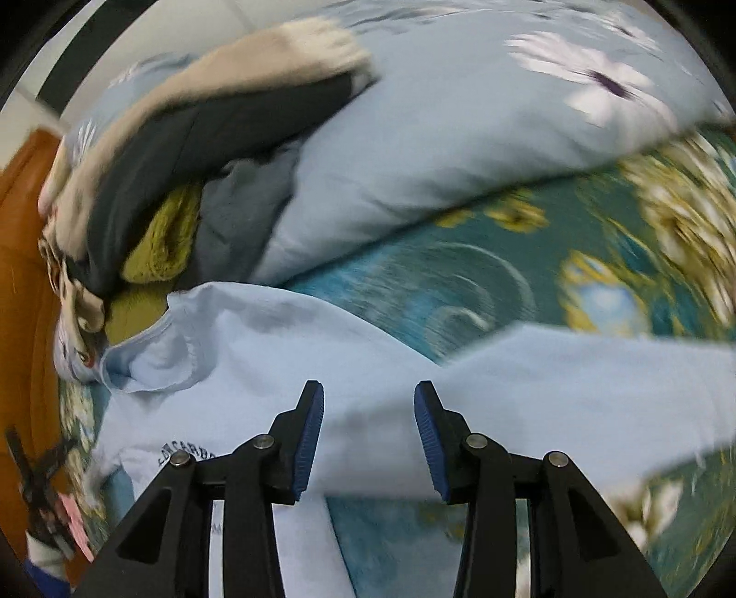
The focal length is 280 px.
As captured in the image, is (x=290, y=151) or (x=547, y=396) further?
(x=290, y=151)

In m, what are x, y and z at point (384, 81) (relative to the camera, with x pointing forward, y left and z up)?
(0.241, -0.020, 0.267)

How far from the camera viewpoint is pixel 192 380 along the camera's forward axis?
24.0cm

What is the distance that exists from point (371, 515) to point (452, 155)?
0.28 m

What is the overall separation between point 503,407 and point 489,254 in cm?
11.3

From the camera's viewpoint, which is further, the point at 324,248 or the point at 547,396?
the point at 324,248

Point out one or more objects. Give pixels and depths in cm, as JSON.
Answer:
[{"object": "pale blue flowered pillow", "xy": [460, 138], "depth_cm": 18.2}, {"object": "teal flowered bedspread", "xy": [460, 276], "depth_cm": 20.1}]

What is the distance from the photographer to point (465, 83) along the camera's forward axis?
196 mm

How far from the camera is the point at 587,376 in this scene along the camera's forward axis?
0.15 meters

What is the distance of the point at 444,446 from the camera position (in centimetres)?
7.6

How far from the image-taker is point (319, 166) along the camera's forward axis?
0.22 m

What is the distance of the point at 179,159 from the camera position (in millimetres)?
162

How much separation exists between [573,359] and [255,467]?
0.20 m

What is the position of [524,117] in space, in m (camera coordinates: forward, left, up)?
(0.167, -0.133, 0.166)

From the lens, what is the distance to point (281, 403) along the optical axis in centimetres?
20.9

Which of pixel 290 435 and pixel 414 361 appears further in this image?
pixel 414 361

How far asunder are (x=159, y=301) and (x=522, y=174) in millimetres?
360

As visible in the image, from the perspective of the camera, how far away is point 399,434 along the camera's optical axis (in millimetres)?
179
